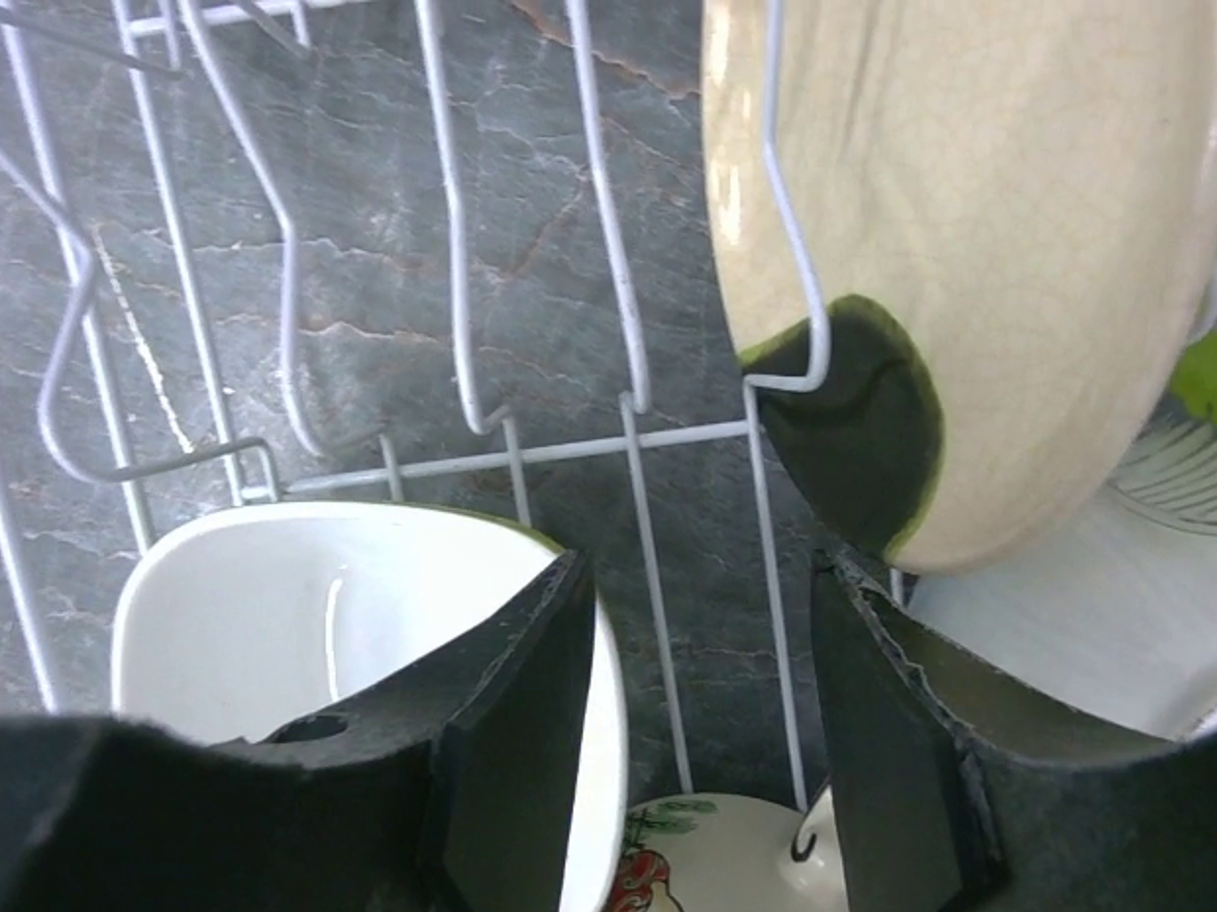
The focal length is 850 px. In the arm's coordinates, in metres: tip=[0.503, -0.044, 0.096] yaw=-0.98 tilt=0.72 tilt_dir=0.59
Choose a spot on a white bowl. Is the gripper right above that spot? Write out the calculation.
White bowl: pixel (1174, 628)
Where the gripper would land: (704, 482)
Error right in the picture ≈ 0.086 m
Error up in the picture ≈ -0.012 m
Picture right, in the arm's axes = (cos(yaw), sin(yaw)) = (cos(-0.98), sin(-0.98)) = (0.557, -0.830)
Picture up, in the arm's axes = (-sin(yaw), cos(yaw)) = (0.830, 0.557)
Move = error right × picture right + error up × picture up = 0.086 × (0.557, -0.830) + (-0.012) × (0.830, 0.557) = (0.038, -0.078) m
Target = tip + move = (0.503, -0.044) + (0.038, -0.078) = (0.541, -0.122) m
Length of the move = √(0.038² + (-0.078)²) = 0.087 m
Lined up (within 0.02 m)? 0.087 ≥ 0.02, so no
